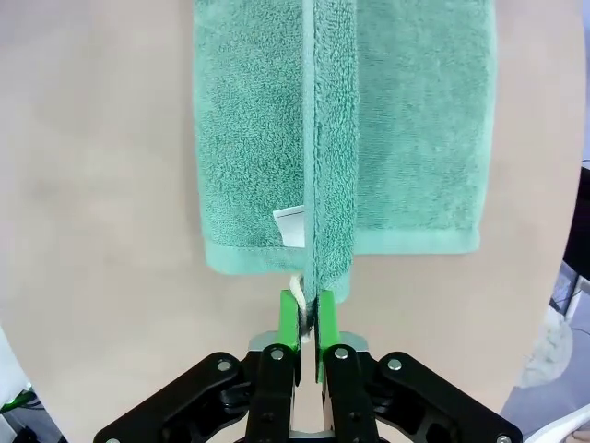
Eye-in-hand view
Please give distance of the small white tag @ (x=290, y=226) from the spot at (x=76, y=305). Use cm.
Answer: Best guess: 20.9 cm.
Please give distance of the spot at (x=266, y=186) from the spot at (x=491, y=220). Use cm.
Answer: Best guess: 17.2 cm.
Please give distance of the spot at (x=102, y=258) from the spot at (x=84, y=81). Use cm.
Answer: Best guess: 13.7 cm.
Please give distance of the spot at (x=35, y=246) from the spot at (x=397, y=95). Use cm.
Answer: Best guess: 31.3 cm.
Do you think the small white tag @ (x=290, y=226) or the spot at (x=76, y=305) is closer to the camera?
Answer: The small white tag @ (x=290, y=226) is nearer.
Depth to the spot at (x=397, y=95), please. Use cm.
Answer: Maybe 19.5 cm.
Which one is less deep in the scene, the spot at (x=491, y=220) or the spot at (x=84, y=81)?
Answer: The spot at (x=84, y=81) is nearer the lens.
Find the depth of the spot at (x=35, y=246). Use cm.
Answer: About 23.0 cm from the camera.
